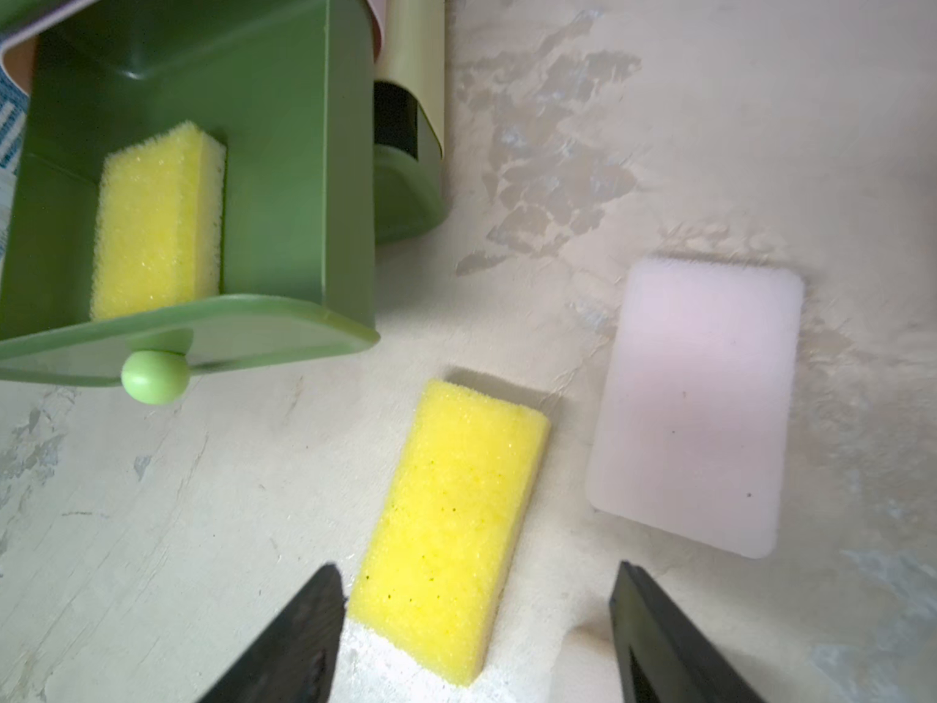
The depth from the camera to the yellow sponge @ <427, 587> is 19.2 centimeters.
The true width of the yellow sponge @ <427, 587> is 6.7 centimeters.
